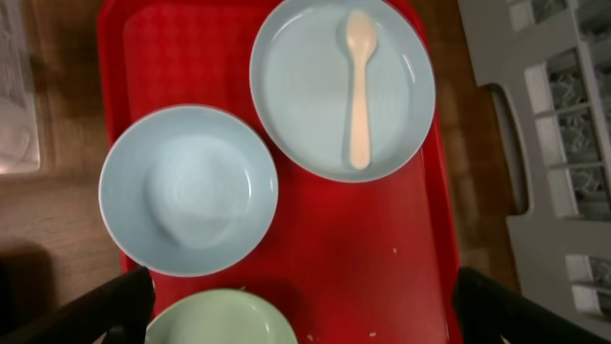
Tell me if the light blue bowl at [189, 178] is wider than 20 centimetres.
nope

